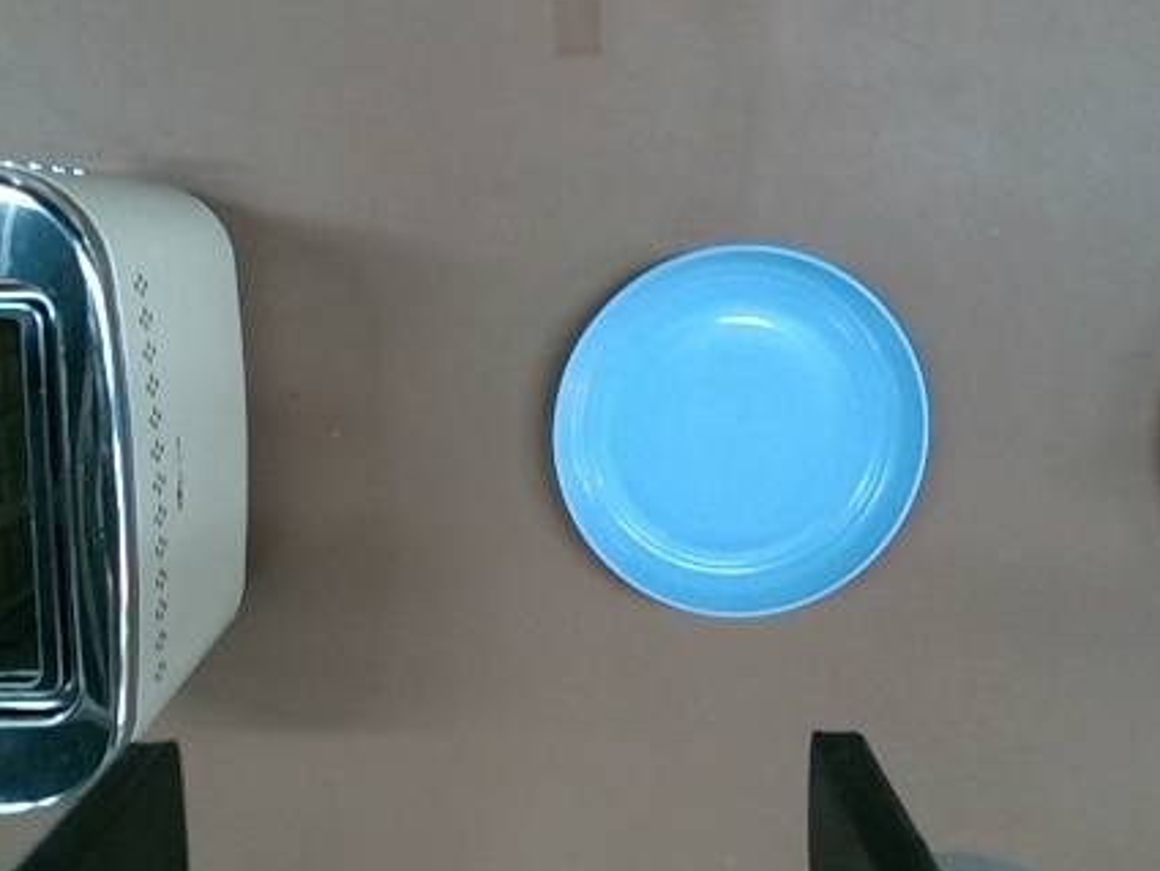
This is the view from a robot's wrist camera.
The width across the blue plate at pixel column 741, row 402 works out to 0.198 m.
